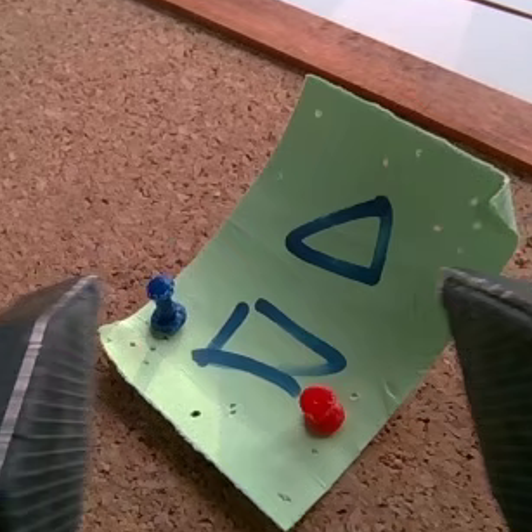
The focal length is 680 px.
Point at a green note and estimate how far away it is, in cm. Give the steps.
Pixel: (324, 291)
Opposite edges: (191, 442), (438, 138)
Size in pixels = √((438 - 191)² + (442 - 138)²) = 392 px
Real size ≈ 7.5 cm
Depth = focal length × real size / size in pixels = 680 × 7.5 / 392 = 13.0 cm
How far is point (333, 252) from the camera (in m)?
0.141
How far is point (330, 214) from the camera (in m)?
0.143
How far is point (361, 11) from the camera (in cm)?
18.8
